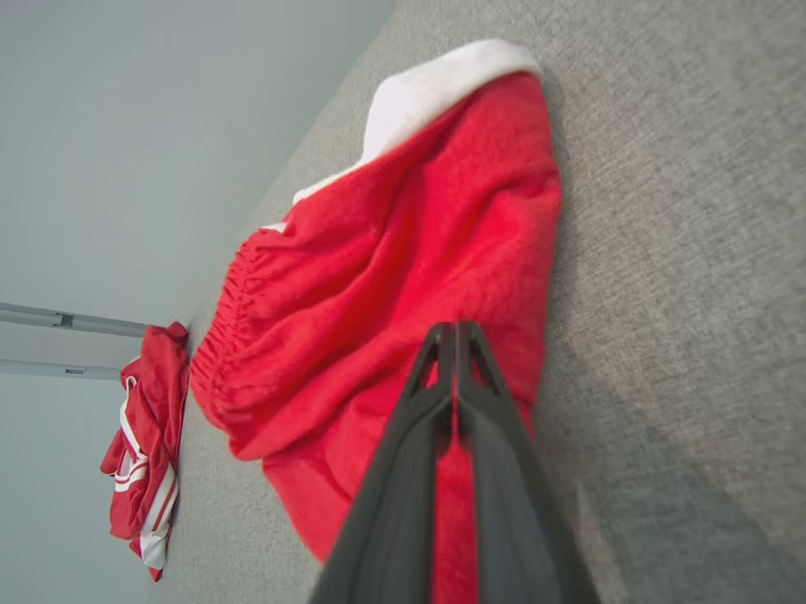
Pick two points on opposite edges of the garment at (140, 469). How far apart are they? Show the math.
Actual span ≈ 21.2 cm
Edges: (133, 550), (153, 326)
Span in the image = √((153 − 133)² + (550 − 326)²) = 225 px
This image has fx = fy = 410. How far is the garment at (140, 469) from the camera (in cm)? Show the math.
Distance from the camera = focal length × actual span / span in the image = 410 × 21.2 / 225 = 38.6 cm
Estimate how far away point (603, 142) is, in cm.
11.7
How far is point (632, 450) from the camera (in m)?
0.099
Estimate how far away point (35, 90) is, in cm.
47.1
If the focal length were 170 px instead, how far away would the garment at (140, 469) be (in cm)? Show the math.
Distance from the camera = focal length × actual span / span in the image = 170 × 21.2 / 225 = 16.0 cm
